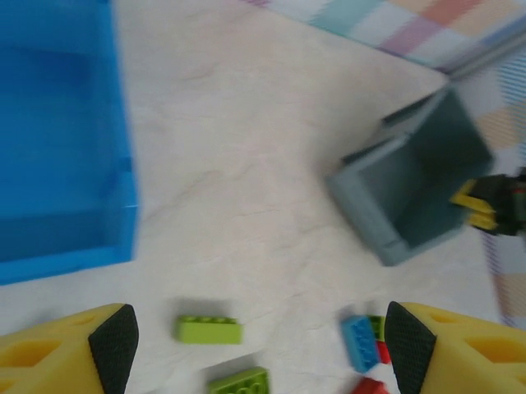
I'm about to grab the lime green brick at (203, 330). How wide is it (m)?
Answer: 0.024 meters
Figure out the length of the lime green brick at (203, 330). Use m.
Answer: 0.066 meters
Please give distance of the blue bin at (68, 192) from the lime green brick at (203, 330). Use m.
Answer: 0.183 meters
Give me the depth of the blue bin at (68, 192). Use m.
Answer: 0.302 meters
